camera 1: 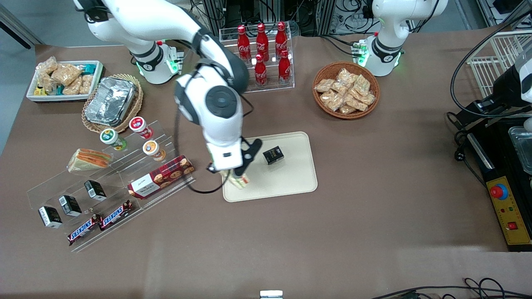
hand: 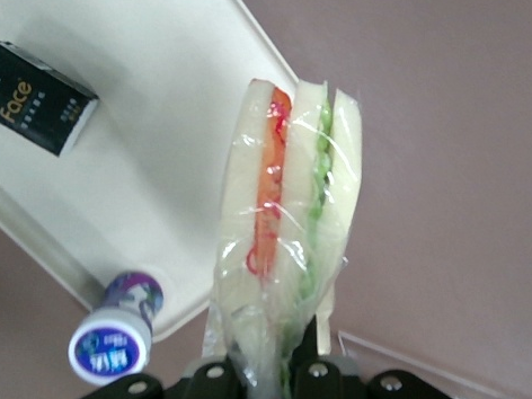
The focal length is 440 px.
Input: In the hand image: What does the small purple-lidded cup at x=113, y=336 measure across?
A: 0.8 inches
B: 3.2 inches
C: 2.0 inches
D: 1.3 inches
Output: C: 2.0 inches
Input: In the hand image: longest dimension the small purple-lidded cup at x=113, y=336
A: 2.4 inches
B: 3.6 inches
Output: B: 3.6 inches
